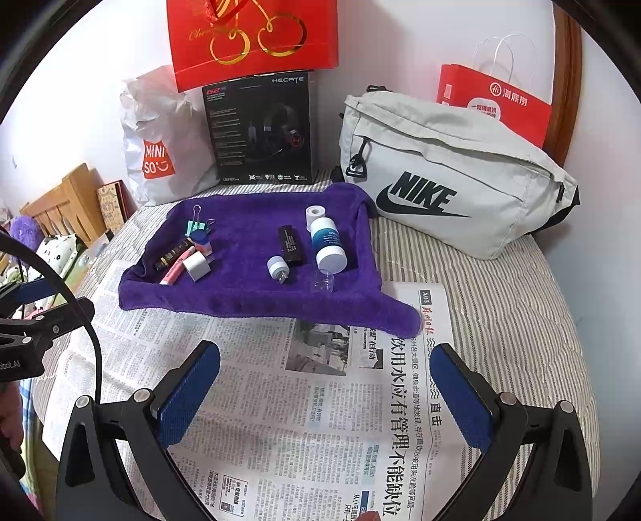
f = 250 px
camera distance the point at (232,131) minus the point at (172,299) ... 0.139 metres
the point at (160,268) observed depth ... 0.310 metres
nearer item, the point at (165,211) vs the point at (192,322) ... the point at (192,322)
the point at (345,404) depth estimate ... 0.203 metres
measured depth of the point at (228,111) ... 0.367 metres
